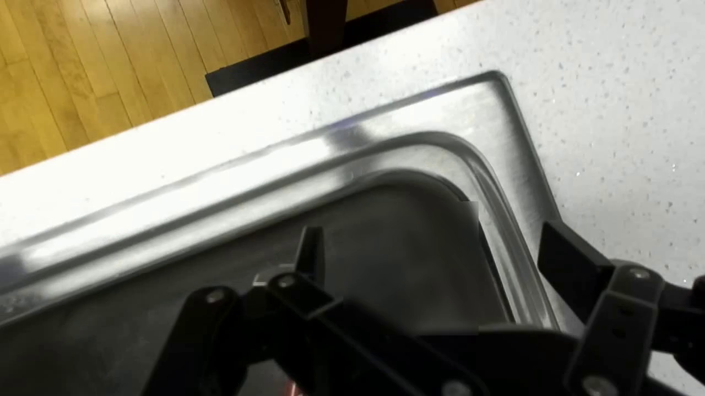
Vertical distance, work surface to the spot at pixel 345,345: 6.7 inches
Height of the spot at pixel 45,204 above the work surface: 0.0 inches
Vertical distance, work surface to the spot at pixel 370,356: 7.0 inches
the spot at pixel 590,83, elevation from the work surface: 0.0 inches
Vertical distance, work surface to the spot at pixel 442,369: 7.2 inches
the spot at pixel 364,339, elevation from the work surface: 6.8 inches
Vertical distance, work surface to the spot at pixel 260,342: 5.7 inches
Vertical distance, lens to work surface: 9.9 inches
